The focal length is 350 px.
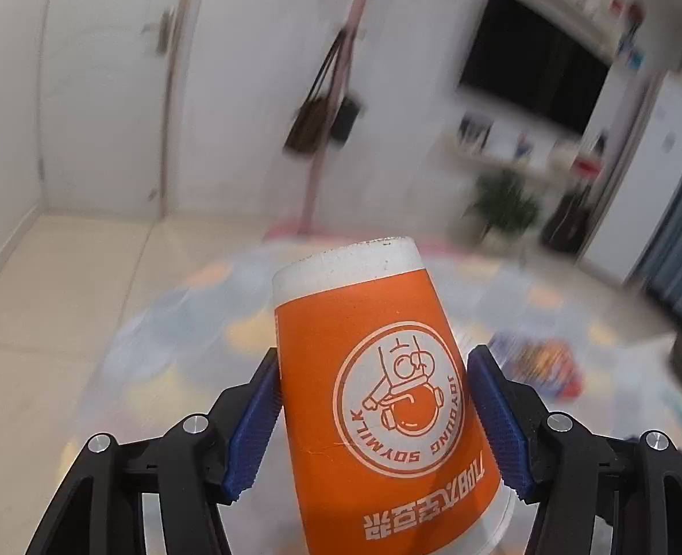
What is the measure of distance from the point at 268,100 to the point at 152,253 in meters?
0.85

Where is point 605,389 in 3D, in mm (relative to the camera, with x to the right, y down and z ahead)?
(278, 125, 286)

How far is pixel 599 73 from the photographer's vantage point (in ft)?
4.98

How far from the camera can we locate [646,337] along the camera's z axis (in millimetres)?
1715

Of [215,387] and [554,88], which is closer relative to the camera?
[215,387]

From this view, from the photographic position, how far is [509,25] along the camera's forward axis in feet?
4.27

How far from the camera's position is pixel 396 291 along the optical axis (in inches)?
4.13

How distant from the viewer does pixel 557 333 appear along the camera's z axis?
1.134 ft

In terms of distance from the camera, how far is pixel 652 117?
1545 mm

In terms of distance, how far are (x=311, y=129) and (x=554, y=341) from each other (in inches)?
47.18

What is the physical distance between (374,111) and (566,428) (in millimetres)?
1739

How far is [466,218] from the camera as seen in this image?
210.9 centimetres

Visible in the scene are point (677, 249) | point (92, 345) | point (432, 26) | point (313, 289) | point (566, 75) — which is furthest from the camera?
point (677, 249)

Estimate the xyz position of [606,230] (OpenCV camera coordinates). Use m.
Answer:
(1.978, -0.341, 2.089)

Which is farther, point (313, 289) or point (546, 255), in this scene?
point (546, 255)

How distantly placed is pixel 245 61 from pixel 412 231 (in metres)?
1.34

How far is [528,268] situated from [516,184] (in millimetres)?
553

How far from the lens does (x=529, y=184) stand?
2049mm

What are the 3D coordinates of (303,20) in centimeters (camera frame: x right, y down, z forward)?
(-19.8, -110.2, 123.5)

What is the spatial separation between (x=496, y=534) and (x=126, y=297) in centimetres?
138.4

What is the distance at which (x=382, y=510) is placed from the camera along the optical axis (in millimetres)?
83

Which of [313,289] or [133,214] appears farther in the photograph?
[133,214]

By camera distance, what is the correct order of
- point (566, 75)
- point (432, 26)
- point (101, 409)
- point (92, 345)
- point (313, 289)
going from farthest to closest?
point (566, 75), point (432, 26), point (92, 345), point (101, 409), point (313, 289)
